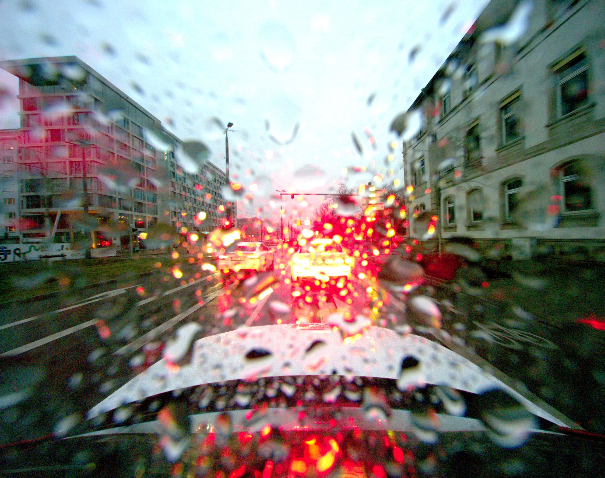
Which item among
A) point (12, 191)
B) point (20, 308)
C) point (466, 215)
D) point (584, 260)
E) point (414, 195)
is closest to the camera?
point (20, 308)

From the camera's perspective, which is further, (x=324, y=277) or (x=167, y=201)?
(x=167, y=201)

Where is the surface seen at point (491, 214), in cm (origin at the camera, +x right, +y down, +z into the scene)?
(977, -122, 1196)

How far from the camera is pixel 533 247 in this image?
373 inches

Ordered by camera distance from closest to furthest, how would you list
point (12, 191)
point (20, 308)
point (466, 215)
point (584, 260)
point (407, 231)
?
1. point (20, 308)
2. point (584, 260)
3. point (466, 215)
4. point (407, 231)
5. point (12, 191)

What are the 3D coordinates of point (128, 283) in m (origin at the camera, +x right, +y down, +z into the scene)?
(-6.41, 1.63, 8.16)

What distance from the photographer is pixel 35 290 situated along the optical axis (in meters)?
7.04

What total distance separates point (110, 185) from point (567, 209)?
6400 cm

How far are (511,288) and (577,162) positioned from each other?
6451mm

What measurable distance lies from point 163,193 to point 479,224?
70.6 metres

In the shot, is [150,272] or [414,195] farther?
[414,195]

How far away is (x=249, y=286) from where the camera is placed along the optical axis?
851 centimetres

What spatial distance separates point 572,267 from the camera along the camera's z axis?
7.83m

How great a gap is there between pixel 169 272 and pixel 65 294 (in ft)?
13.7

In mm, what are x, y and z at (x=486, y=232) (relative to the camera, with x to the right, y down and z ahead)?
(9801, -281, 12322)

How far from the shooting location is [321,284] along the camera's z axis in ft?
20.6

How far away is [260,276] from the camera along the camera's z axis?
8869mm

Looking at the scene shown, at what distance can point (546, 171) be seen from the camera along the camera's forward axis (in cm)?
910

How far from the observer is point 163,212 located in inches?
2447

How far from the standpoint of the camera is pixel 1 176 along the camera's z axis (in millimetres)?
48264

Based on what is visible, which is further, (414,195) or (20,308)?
(414,195)

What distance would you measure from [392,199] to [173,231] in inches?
2484

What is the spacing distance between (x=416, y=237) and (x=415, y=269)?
1166 centimetres
